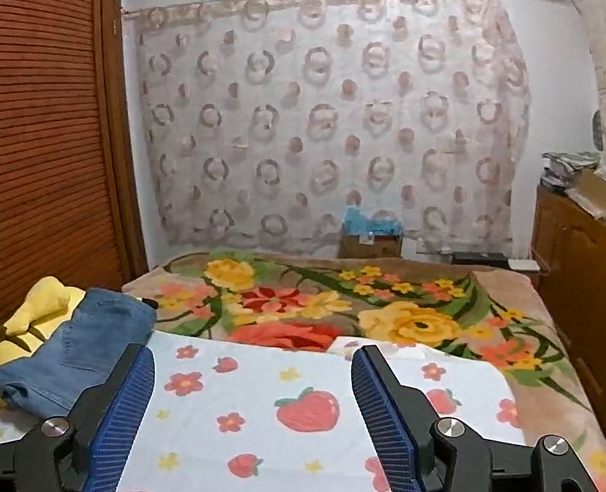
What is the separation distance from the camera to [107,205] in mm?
1183

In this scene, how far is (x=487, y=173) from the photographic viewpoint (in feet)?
6.476

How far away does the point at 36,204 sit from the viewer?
0.857 meters

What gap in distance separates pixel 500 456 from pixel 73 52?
4.257 feet

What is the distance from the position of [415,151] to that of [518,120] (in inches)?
25.25

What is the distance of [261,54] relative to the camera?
75.32 inches

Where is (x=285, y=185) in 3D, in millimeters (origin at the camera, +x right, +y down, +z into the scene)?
(-93, -334, 2149)

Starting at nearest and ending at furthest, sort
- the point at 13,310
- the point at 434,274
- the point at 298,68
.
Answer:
1. the point at 13,310
2. the point at 434,274
3. the point at 298,68

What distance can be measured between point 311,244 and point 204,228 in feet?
2.100

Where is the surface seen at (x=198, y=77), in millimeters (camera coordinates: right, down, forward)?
(-550, -937, 1969)

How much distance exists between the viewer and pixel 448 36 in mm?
1783

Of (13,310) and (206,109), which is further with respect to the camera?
(206,109)

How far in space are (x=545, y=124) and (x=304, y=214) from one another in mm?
1526

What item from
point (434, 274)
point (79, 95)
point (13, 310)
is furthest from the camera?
point (434, 274)

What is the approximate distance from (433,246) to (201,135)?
143.8cm

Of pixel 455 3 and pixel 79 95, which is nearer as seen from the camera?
pixel 79 95

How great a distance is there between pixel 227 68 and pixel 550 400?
203.2cm

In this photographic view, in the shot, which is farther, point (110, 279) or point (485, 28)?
point (485, 28)

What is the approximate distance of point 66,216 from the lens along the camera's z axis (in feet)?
3.231

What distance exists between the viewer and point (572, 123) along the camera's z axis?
1.817m

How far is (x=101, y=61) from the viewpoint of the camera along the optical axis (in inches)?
42.07

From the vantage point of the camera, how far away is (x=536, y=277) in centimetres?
188.2

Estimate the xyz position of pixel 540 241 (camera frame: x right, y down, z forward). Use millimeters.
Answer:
(1374, -41, 1960)
